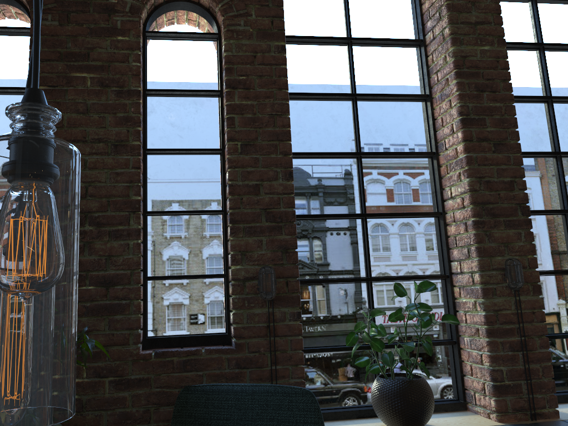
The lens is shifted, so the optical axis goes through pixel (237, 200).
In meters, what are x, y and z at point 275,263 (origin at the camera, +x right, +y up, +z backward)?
(0.18, -0.29, -2.26)

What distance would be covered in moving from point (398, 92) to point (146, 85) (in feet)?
4.70

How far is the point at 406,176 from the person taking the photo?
8.97 ft

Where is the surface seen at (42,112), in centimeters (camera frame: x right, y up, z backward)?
(-16, 7, -40)

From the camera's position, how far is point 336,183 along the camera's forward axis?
2.67 meters

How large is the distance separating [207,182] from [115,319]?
0.78 meters

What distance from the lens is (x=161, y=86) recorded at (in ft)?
8.19

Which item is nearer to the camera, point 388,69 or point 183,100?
point 183,100

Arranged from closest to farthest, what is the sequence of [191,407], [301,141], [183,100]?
[191,407]
[183,100]
[301,141]

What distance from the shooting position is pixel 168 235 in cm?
237

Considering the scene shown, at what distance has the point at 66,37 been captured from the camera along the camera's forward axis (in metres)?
2.34

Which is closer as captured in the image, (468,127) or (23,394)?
(23,394)

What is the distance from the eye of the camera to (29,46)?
230 cm

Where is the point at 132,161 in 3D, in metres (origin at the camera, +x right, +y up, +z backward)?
(-0.49, 0.18, -2.27)

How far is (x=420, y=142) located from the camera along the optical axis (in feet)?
9.12

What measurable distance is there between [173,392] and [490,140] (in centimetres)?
198

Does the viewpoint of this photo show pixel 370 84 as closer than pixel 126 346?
No

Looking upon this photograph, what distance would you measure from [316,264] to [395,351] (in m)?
0.61

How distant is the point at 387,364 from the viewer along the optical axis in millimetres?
2176

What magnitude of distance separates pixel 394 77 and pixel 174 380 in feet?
6.68

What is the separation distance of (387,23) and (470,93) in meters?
0.68

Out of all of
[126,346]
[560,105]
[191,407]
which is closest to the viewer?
[191,407]

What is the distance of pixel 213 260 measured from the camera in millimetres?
2370
